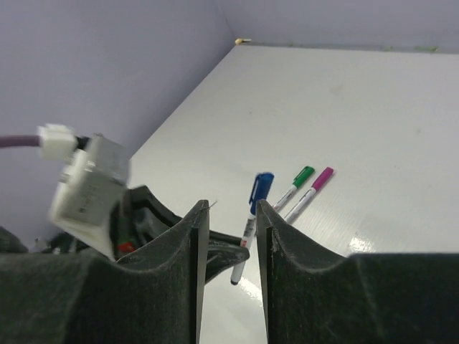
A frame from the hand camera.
Side of the green-capped pen at (303, 175) with respect to the end effector: left or right?
Right
Side of the blue cap at (263, 179) with respect to the end effector: left or right?
Right
Side of the purple-capped pen at (327, 173) with respect to the end effector: left or right?
Right
Estimate the distance between the camera and the purple-capped pen at (327, 173). No need to be exact.
0.42 m
If the gripper moves 0.026 m in the direction it points, is it still short of the blue cap at (263, 179), or not?
Yes
Camera distance of the green-capped pen at (303, 175)? No need to be exact.
0.44 m
